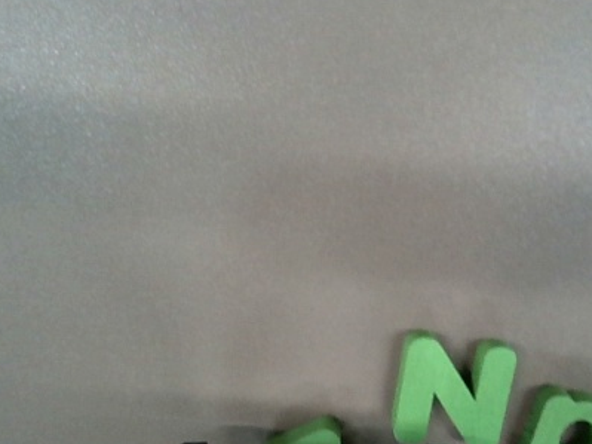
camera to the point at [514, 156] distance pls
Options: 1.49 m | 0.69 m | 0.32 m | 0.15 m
0.15 m
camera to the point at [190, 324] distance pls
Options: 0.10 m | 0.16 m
0.16 m
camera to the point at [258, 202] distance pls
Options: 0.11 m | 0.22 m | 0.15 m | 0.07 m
0.15 m
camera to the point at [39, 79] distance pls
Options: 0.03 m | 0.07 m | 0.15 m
0.15 m
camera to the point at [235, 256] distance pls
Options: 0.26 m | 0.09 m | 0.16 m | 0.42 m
0.16 m
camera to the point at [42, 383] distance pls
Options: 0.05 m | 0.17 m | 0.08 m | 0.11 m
0.17 m
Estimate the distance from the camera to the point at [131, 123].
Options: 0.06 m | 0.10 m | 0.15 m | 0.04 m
0.15 m
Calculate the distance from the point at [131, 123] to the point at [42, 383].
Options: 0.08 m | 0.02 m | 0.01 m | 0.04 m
0.08 m
